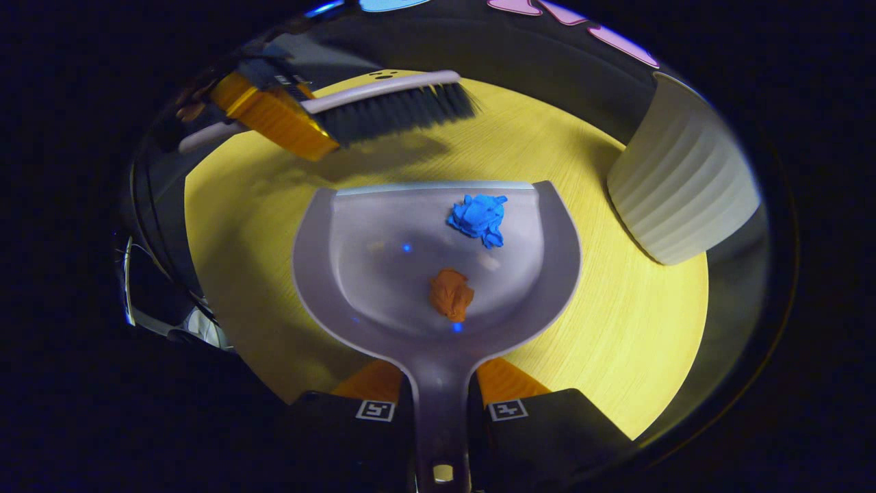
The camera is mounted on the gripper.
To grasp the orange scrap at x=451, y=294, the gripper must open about 3.3 centimetres.
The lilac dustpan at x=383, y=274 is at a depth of 15.5 centimetres.
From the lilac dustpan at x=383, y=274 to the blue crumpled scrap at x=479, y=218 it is 8.5 centimetres.
